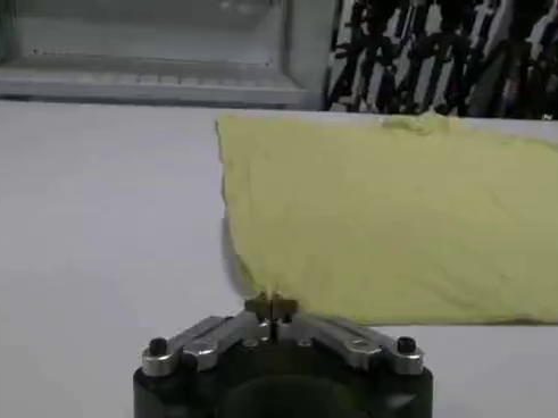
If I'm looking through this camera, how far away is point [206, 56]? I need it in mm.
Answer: 1307 mm, roughly.
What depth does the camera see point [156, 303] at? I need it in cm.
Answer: Maybe 22.5 cm.
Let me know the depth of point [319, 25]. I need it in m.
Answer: Looks like 0.988 m.
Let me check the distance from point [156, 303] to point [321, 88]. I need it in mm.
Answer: That's roughly 868 mm.
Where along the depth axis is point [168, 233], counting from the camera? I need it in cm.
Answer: 29.3 cm, roughly.
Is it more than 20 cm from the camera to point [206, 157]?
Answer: yep
